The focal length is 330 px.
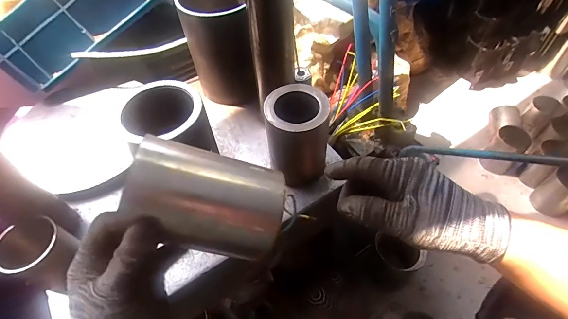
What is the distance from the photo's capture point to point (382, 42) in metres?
0.528

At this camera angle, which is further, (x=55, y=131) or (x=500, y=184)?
(x=500, y=184)

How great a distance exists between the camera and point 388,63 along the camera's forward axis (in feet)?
1.832

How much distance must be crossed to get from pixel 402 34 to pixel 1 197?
1125mm

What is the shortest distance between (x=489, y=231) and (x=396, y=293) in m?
0.614

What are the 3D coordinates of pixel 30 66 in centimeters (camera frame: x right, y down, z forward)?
(-45.0, -16.5, 58.3)

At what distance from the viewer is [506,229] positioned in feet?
0.923

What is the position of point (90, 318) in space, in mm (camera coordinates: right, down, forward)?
(-138, 114, 235)

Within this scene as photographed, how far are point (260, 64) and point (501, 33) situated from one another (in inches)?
43.62

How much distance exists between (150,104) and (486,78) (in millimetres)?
1278

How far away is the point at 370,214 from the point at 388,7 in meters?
0.338

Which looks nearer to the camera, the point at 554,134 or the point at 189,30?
the point at 189,30

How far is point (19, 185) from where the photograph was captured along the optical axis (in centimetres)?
39.9

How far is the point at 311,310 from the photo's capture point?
80.7 centimetres

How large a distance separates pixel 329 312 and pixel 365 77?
0.560 metres

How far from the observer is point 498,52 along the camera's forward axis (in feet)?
3.920

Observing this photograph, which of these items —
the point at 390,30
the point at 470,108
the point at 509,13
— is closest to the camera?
the point at 390,30

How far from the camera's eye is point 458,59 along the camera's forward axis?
1286mm

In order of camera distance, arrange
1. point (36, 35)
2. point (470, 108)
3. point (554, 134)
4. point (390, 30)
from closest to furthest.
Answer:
point (390, 30) → point (36, 35) → point (554, 134) → point (470, 108)

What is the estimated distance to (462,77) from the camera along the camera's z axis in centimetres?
130.1

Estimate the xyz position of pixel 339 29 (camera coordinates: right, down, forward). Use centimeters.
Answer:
(11.9, -27.8, 70.4)

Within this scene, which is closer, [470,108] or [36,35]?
[36,35]

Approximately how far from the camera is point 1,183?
1.252 ft
